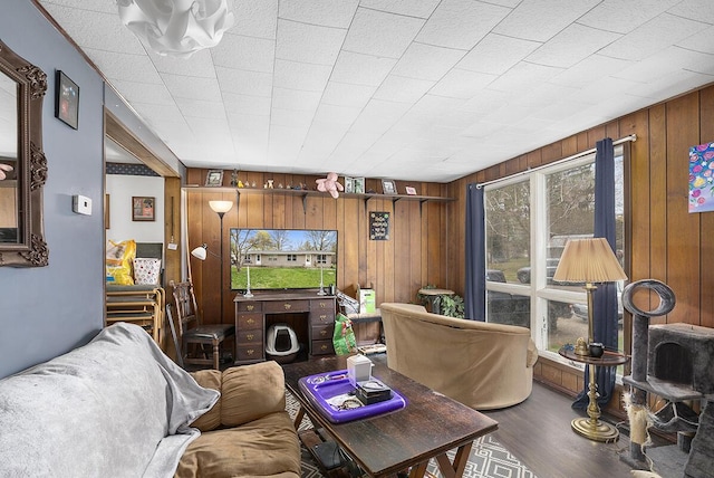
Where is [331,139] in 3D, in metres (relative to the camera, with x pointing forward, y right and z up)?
(3.24, -0.23, 0.93)

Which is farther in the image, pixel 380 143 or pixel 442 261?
pixel 442 261

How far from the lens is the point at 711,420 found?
1906mm

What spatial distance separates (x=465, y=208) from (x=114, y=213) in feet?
14.2

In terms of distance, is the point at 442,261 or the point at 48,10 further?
the point at 442,261

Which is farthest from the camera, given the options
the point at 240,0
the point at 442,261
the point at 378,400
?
the point at 442,261

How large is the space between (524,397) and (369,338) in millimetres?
2267

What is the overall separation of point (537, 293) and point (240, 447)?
128 inches

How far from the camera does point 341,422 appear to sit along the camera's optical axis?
5.25 feet

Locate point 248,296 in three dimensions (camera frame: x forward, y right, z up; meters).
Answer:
(4.09, -1.28, -0.68)

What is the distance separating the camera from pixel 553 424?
2.64m

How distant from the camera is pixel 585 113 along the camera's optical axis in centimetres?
267

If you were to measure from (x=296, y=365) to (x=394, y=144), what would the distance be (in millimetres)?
2226

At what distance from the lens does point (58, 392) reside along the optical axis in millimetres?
1141

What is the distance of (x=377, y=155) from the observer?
3822mm

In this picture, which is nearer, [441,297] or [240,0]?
[240,0]

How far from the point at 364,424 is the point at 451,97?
6.84 ft

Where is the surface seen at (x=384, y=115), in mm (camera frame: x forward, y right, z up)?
(2705, 213, 962)

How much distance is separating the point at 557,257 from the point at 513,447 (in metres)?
2.00

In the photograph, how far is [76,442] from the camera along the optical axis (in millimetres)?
1078

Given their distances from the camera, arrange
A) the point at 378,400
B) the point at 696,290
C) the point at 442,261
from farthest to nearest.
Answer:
the point at 442,261
the point at 696,290
the point at 378,400

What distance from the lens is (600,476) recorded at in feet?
6.66

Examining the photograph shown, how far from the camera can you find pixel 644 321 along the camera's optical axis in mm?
2273
